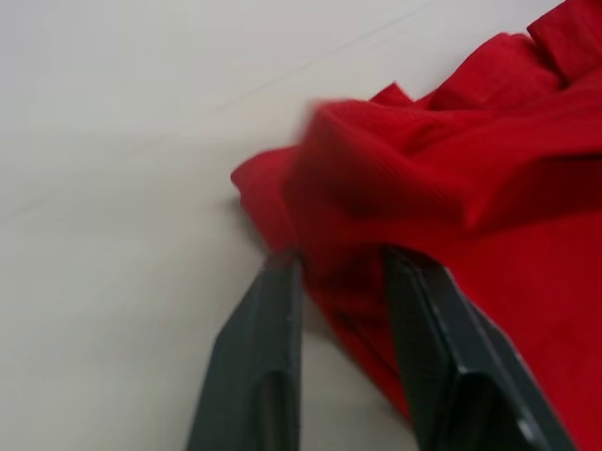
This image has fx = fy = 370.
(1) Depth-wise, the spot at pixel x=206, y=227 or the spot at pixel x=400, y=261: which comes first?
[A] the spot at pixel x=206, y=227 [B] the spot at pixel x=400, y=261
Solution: B
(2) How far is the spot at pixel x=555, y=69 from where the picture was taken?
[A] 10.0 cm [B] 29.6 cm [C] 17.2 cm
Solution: C
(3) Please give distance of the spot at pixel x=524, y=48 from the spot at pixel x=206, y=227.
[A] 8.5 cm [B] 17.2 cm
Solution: B
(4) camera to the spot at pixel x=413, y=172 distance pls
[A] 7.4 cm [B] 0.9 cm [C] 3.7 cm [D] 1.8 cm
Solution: A
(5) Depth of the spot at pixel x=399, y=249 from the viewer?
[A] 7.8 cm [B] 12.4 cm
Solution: A
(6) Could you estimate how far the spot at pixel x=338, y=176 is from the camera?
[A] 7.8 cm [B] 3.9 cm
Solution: A
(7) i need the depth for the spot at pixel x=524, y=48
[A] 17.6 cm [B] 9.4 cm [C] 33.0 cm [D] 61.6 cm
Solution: A
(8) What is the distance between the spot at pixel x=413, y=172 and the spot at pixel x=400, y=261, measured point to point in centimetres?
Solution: 1.8 cm
